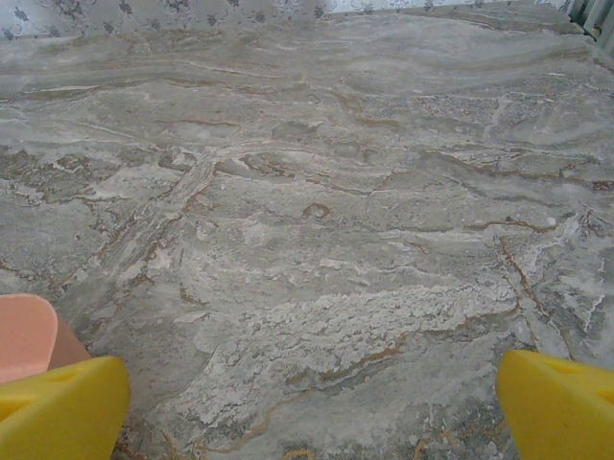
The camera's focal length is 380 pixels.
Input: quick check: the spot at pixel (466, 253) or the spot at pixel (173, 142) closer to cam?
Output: The spot at pixel (466, 253).
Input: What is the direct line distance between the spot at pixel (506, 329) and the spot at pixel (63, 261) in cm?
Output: 22.3 centimetres.
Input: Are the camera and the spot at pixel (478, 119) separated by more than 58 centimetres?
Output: No.
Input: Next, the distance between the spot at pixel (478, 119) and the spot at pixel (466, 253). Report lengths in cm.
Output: 11.7 centimetres.
